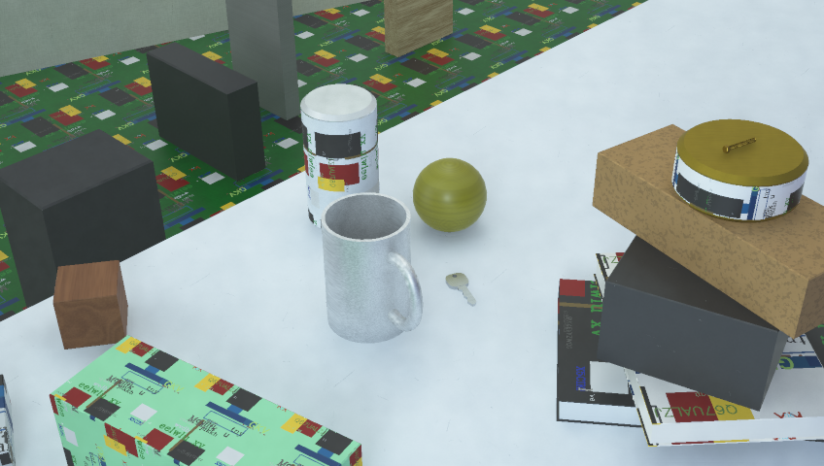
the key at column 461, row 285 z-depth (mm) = 907
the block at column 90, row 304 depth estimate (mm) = 827
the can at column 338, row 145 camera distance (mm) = 920
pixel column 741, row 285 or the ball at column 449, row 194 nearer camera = pixel column 741, row 285
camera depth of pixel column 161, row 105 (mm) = 2963
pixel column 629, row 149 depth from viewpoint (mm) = 782
